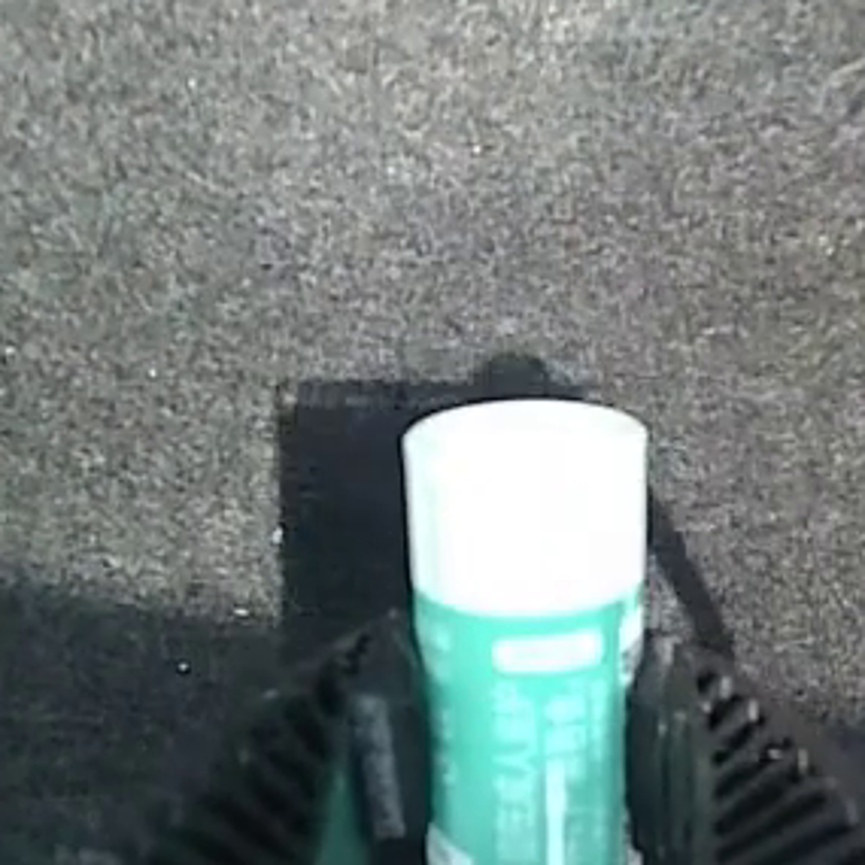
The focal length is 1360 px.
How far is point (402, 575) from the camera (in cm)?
16.1
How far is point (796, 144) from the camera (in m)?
0.15
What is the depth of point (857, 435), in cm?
15.9
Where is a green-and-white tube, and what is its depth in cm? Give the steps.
Pixel: (523, 490)
Edges: (432, 805), (623, 805)
Size in pixels = 623 - 432 = 191 px
True size ~ 1.8 cm
Depth = focal length * true size / size in pixels = 1360 * 1.8 / 191 = 12.8 cm
